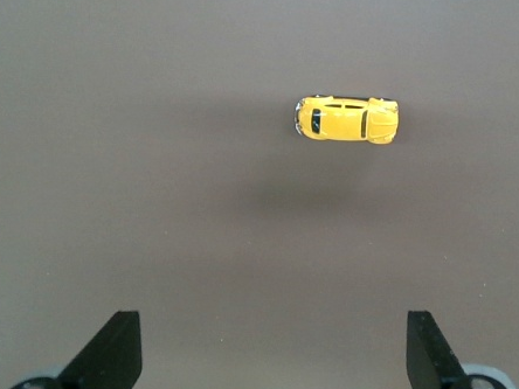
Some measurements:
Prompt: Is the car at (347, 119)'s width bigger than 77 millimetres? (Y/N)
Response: N

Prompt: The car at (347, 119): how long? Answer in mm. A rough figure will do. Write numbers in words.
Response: one hundred twelve millimetres

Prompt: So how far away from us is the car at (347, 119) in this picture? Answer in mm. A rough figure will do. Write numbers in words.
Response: four hundred seventy millimetres

